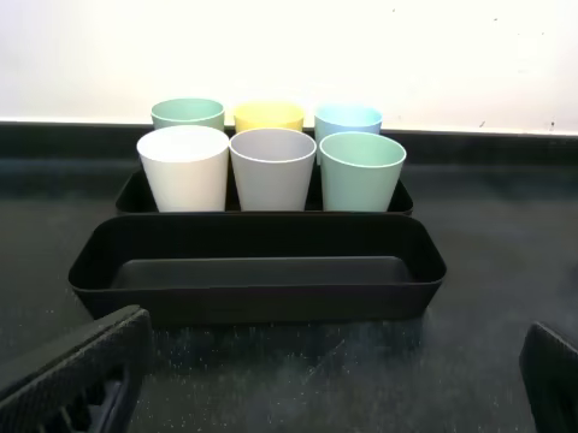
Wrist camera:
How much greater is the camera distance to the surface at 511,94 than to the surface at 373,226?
About 15.1 cm.

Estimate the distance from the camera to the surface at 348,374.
Looks like 24.6 cm.

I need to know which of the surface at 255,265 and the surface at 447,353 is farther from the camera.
That's the surface at 255,265.

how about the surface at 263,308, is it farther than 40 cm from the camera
No.

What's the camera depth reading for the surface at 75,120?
Roughly 47.6 cm.

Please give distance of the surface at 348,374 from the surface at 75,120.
I get 42.7 cm.

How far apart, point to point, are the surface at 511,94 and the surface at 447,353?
About 37.5 cm apart.

